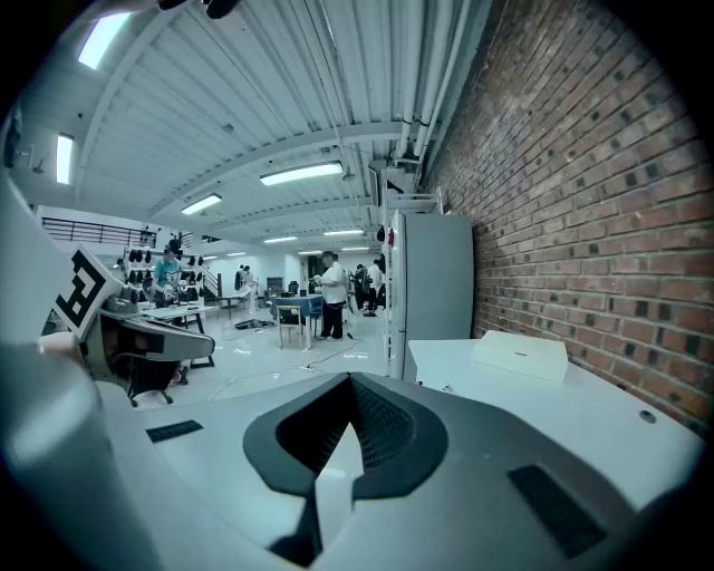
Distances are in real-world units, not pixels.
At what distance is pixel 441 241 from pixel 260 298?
389.3 cm

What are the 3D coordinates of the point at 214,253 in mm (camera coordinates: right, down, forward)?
(-3772, -985, 3776)

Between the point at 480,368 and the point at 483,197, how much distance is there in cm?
111.5

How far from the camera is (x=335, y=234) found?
3.821 metres

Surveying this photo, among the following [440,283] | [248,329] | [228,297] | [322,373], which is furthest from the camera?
[228,297]

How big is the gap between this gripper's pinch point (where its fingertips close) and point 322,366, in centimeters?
207.6

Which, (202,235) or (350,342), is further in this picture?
(202,235)

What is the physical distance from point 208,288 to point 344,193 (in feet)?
13.496

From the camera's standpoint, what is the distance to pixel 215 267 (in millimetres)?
3816

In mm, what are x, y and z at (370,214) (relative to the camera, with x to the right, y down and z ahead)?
(399, -1780, 3785)

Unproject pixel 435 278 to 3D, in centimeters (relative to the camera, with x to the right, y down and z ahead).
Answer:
(55.6, -8.0, 108.5)

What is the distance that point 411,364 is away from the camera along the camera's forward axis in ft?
3.735

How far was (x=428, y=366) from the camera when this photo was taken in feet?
1.743

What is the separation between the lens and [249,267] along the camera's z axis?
3.759 m

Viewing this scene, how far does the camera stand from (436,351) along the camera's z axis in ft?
2.095

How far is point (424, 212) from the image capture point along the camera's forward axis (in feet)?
5.926

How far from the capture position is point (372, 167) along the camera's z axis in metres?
2.150

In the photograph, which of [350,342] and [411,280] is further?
[350,342]

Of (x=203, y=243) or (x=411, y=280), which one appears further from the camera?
(x=203, y=243)

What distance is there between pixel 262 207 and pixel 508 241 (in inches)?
171.99

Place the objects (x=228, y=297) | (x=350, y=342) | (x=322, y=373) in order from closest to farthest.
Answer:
(x=322, y=373), (x=350, y=342), (x=228, y=297)

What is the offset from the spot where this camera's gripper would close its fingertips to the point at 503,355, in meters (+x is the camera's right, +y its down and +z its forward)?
(0.500, 0.162, 0.322)

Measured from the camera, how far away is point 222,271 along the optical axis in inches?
150.11

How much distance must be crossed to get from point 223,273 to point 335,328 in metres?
3.441

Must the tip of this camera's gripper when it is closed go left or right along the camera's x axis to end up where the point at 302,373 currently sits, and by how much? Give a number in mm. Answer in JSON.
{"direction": "left", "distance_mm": 576}

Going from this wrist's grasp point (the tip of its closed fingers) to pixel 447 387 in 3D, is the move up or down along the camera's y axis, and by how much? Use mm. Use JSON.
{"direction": "down", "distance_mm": 219}

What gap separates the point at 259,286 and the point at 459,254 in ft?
13.525
